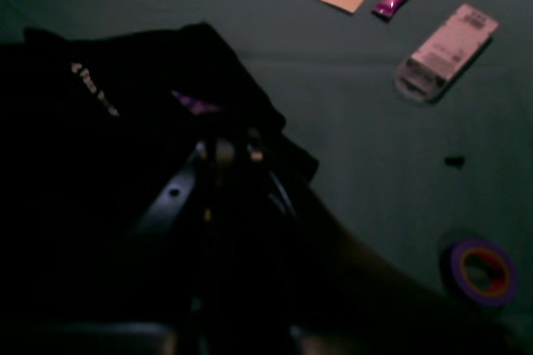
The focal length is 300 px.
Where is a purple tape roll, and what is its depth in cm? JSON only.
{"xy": [472, 249], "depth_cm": 24.1}
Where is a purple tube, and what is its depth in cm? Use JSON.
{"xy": [386, 8], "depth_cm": 36.6}
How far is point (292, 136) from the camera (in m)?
0.303
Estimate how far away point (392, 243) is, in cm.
25.7
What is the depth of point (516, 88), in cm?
31.8
